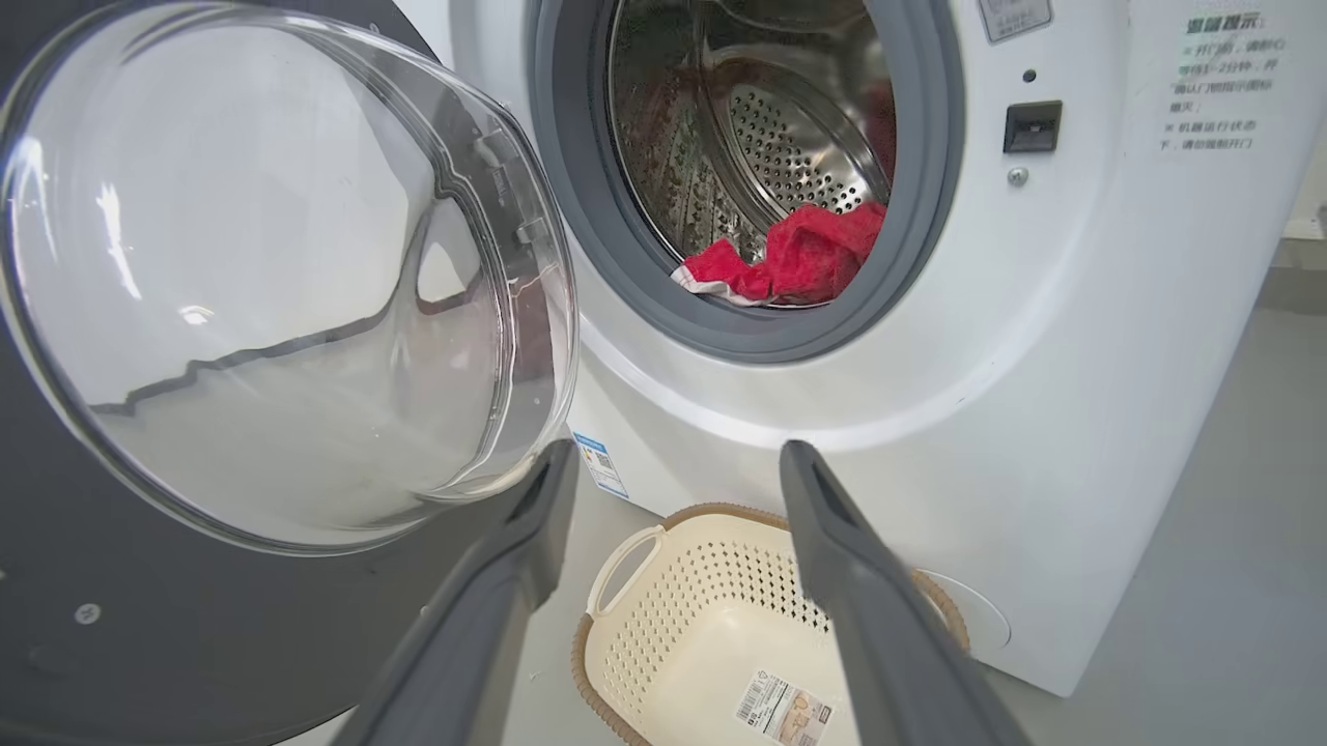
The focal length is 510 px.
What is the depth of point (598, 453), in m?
0.692
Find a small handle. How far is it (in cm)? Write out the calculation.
Location: (651, 535)
Edges: (587, 613), (657, 525)
Span in pixels = √((657 − 587)² + (613 − 525)²) = 112 px
True span ≈ 10.2 cm
Distance from the camera = focal length × true span ÷ span in pixels = 510 × 10.2 ÷ 112 = 46.4 cm
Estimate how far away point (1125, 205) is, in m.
0.211
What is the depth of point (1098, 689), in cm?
41.0
